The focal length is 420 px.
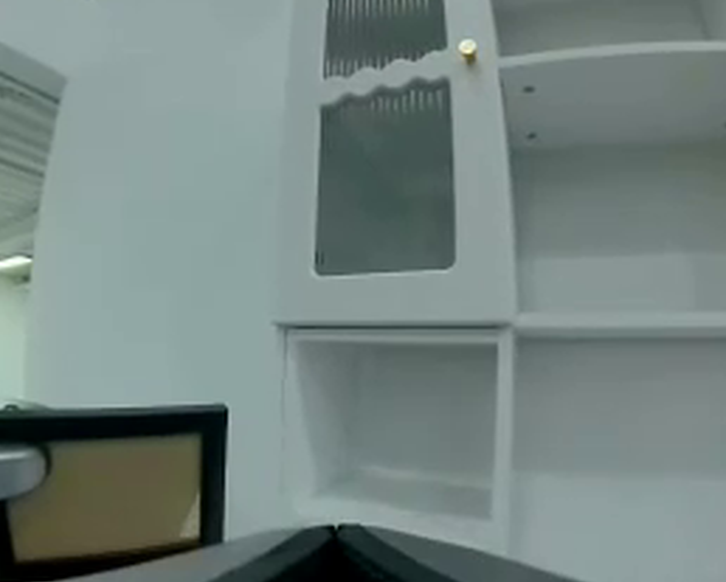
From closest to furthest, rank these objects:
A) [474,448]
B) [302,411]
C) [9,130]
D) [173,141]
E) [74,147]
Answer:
1. [302,411]
2. [474,448]
3. [173,141]
4. [74,147]
5. [9,130]

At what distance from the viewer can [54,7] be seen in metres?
1.373

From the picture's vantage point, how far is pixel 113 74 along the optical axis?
131.4 centimetres

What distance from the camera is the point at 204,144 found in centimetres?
102.9

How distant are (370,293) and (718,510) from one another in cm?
63.1

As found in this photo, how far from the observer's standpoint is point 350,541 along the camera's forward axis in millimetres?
94

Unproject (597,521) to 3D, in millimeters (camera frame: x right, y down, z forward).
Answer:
(374, 356, 568)

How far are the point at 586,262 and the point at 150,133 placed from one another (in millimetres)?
1173

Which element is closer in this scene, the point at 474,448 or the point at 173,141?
the point at 474,448

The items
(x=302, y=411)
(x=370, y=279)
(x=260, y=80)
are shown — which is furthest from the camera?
(x=260, y=80)

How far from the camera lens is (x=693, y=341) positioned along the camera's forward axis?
22.10 inches

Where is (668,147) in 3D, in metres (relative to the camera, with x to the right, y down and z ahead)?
(0.503, -0.243, 0.611)

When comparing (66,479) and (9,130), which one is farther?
(9,130)

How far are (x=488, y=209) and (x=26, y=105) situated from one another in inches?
104.40

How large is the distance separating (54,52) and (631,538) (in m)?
2.335

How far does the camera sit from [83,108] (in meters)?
1.381

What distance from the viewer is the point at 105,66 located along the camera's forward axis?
1.356 metres

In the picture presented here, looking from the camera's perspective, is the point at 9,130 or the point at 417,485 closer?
the point at 417,485

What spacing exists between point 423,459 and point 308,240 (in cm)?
41.5

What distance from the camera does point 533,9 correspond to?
2.385 feet

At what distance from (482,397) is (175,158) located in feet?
3.161

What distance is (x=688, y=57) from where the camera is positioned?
41.7cm

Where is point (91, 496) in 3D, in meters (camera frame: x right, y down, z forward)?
(-0.166, 0.124, 0.214)
